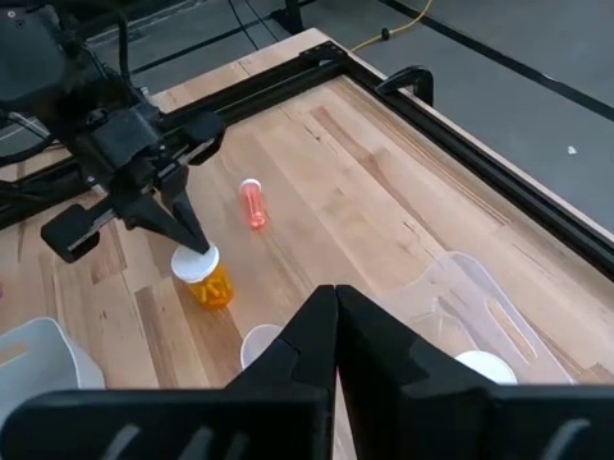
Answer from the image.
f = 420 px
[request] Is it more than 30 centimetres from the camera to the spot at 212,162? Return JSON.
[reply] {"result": true}
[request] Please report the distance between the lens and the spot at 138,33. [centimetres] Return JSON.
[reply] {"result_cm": 309.4}
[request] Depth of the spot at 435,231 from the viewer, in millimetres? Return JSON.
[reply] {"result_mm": 445}
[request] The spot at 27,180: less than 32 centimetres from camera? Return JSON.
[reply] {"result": false}
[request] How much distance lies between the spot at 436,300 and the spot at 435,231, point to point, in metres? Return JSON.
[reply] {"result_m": 0.084}
